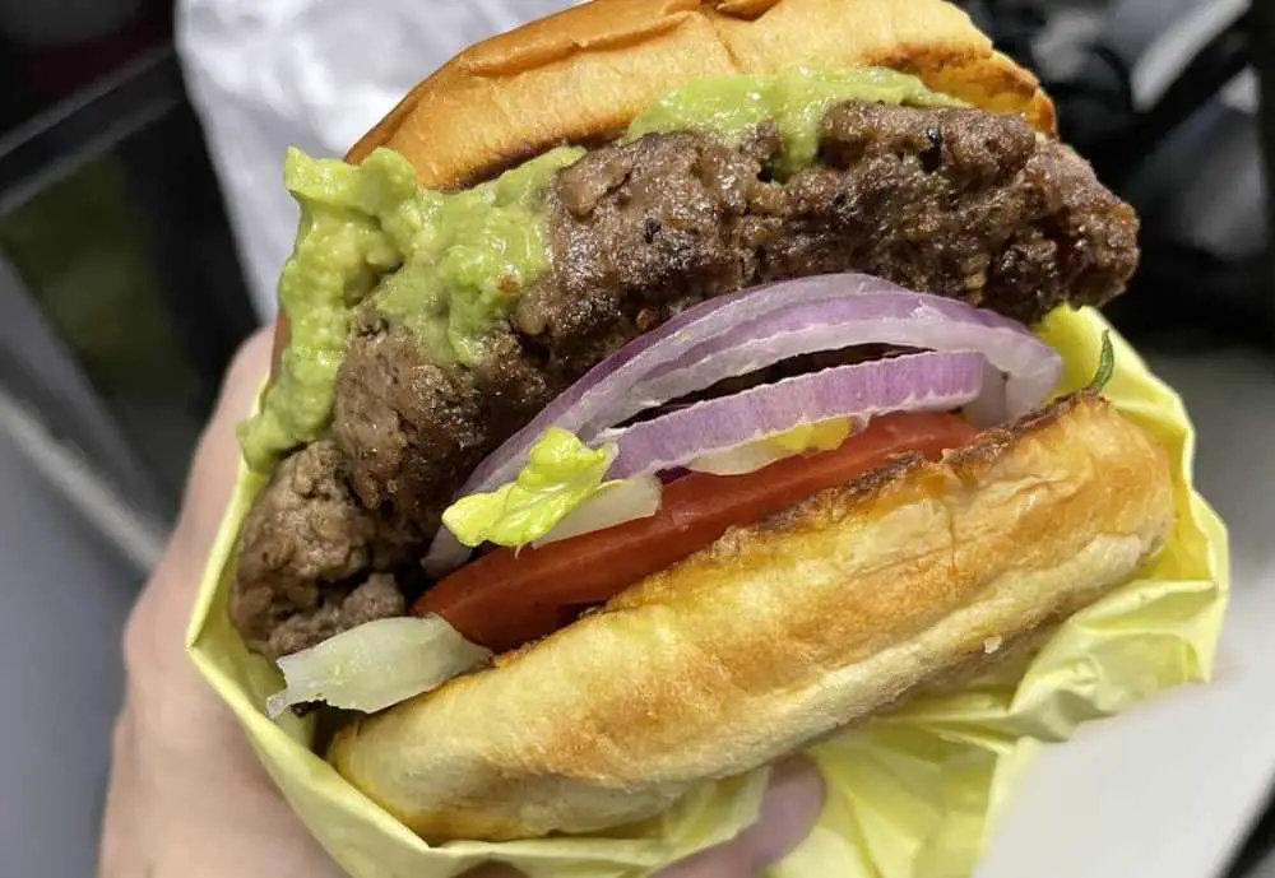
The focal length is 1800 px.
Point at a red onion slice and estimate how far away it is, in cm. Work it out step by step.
Position in the image: (761, 345)
Endpoints: (466, 483), (1021, 325)
Span in pixels = √((1021 − 466)² + (483 − 325)²) = 577 px
Physical span ≈ 7.1 cm
Depth = focal length × physical span ÷ span in pixels = 1800 × 7.1 ÷ 577 = 22.1 cm
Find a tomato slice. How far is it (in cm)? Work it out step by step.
Position in the image: (661, 539)
Endpoints: (416, 612), (955, 417)
Span in pixels = √((955 − 416)² + (612 − 417)²) = 573 px
Physical span ≈ 7.1 cm
Depth = focal length × physical span ÷ span in pixels = 1800 × 7.1 ÷ 573 = 22.3 cm
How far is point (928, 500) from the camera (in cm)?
21.1
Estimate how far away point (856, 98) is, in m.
0.22
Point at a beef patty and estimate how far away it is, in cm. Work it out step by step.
Position in the image: (670, 263)
Endpoints: (249, 524), (1052, 142)
Span in pixels = √((1052 − 249)² + (524 − 142)²) = 889 px
Physical span ≈ 10.8 cm
Depth = focal length × physical span ÷ span in pixels = 1800 × 10.8 ÷ 889 = 21.9 cm
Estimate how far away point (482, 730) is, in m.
0.21
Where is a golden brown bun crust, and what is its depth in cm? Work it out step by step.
Position in the image: (777, 631)
Endpoints: (381, 803), (1165, 465)
Span in pixels = √((1165 − 381)² + (803 − 465)²) = 854 px
Physical span ≈ 10.1 cm
Depth = focal length × physical span ÷ span in pixels = 1800 × 10.1 ÷ 854 = 21.3 cm
